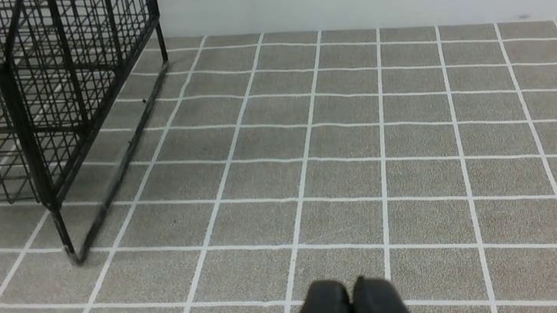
the surface at (372, 305) camera range - 10.2 centimetres
the surface at (123, 213) camera range - 40.9 centimetres
the surface at (464, 232) camera range - 36.6 centimetres
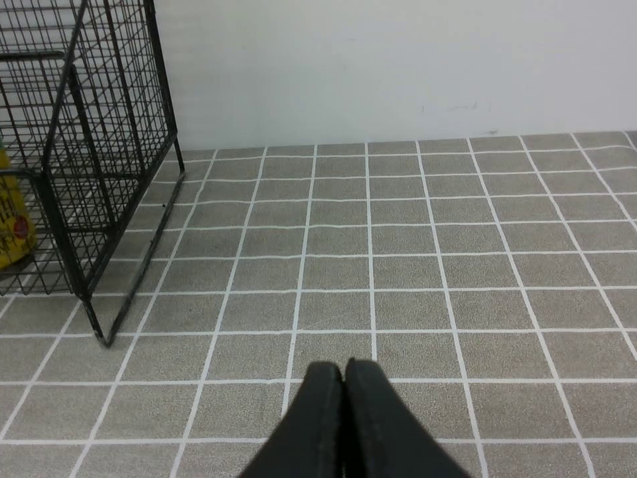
the surface at (220, 370) camera range - 34.3 centimetres
the surface at (608, 117) camera range - 57.4 centimetres
the surface at (468, 419) camera range - 30.3 centimetres
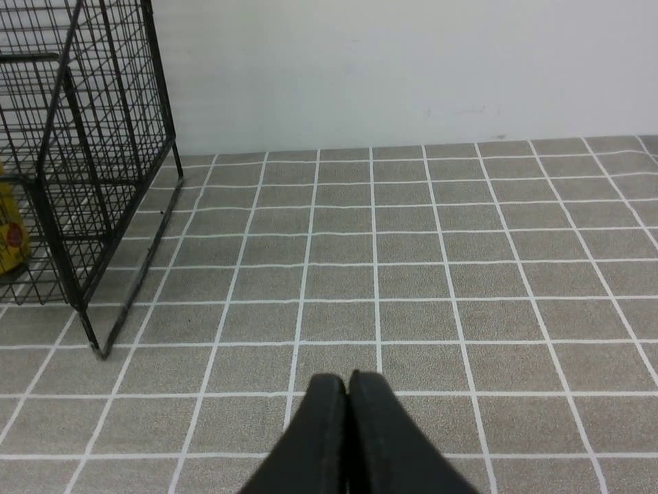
the surface at (580, 150) camera range - 56.6 centimetres
the surface at (374, 215) camera range - 48.9 centimetres
the surface at (316, 362) camera range - 35.3 centimetres
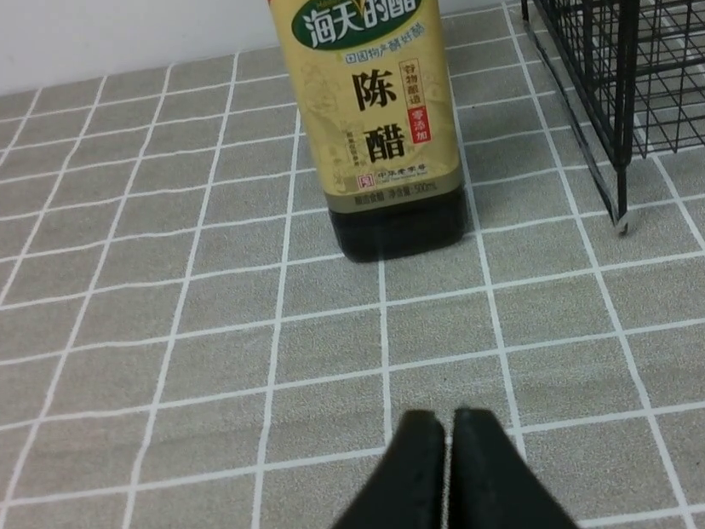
the surface at (37, 296) camera range - 42.3 centimetres
the surface at (303, 140) camera range - 49.2 centimetres
the surface at (347, 447) camera range - 31.3 centimetres
